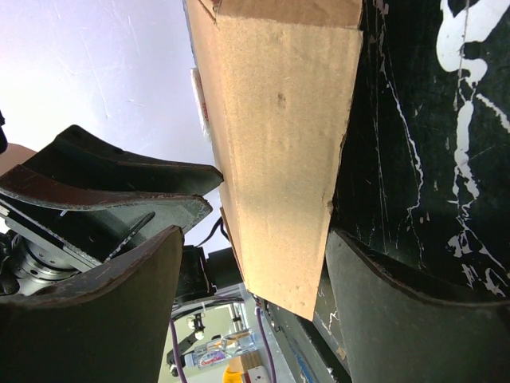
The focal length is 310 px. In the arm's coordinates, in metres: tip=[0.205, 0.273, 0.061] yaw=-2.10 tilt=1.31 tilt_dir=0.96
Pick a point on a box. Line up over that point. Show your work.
Box: at (276, 60)
Where the gripper would land: (280, 229)
Gap right in the picture ≈ -0.006 m
Gap up in the picture ≈ 0.080 m
Picture right, in the arm's axes = (cos(yaw), sin(yaw)) = (cos(-2.10), sin(-2.10)) = (-0.505, -0.863)
Picture up, in the arm's axes = (-sin(yaw), cos(yaw)) = (0.863, -0.505)
Move = gap right · picture right + gap up · picture up = -0.006 · (-0.505, -0.863) + 0.080 · (0.863, -0.505) = (0.072, -0.035) m
New position = tip + move = (0.205, 0.273) + (0.072, -0.035) = (0.277, 0.238) m
Distance to move = √(0.072² + (-0.035)²) = 0.080 m
Lined up to begin with (within 0.02 m)? 0.080 ≥ 0.02, so no
